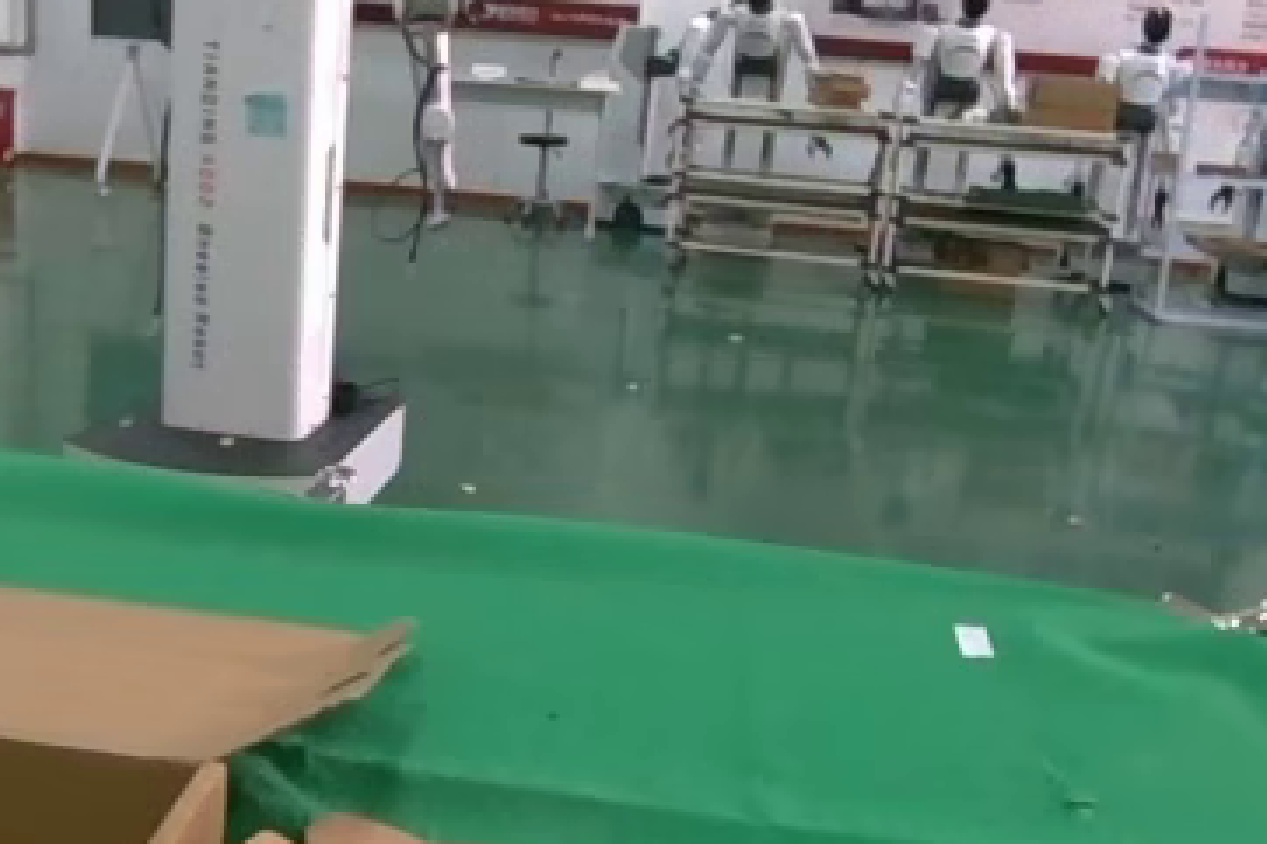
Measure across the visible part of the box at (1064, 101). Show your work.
Actual span: about 40.0 cm
Edge pixels: (1027, 98), (1117, 107)
Span in pixels = sqrt((1117 - 1027)^2 + (107 - 98)^2) = 90 px
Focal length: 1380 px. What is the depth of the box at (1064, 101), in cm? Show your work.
Distance = focal length * actual span / span in pixels = 1380 * 40.0 / 90 = 613.3 cm
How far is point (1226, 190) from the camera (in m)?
6.102
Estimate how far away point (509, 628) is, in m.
0.679
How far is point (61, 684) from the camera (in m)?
0.544
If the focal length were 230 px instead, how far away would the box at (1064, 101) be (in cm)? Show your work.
Distance = focal length * actual span / span in pixels = 230 * 40.0 / 90 = 102.2 cm
